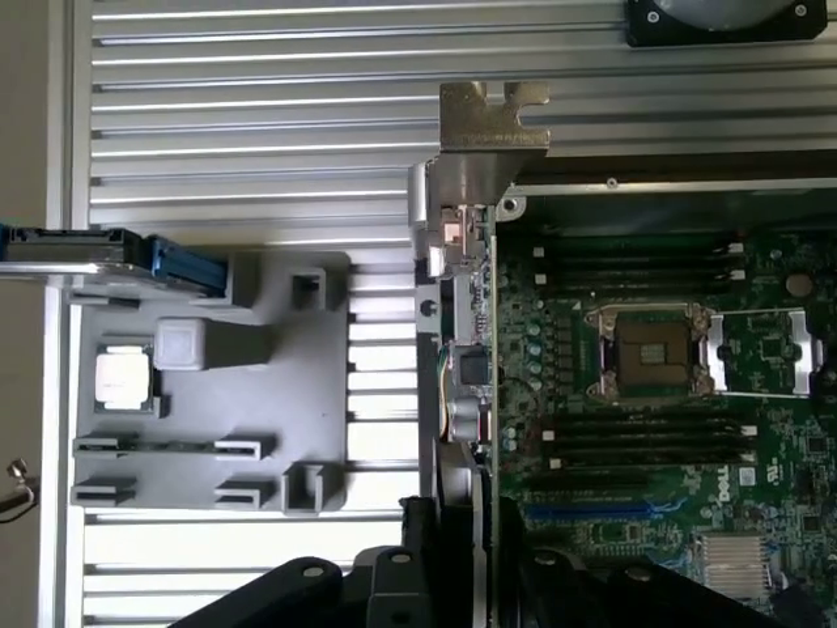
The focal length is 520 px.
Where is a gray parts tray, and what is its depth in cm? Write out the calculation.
Position in the image: (251, 435)
Edge pixels: (79, 376), (346, 383)
Span in pixels = sqrt((346 - 79)**2 + (383 - 376)**2) = 267 px
Real span ~ 21.8 cm
Depth = focal length * real span / span in pixels = 520 * 21.8 / 267 = 42.5 cm
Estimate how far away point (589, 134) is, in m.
0.426
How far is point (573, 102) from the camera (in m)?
0.428
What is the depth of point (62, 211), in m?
0.432
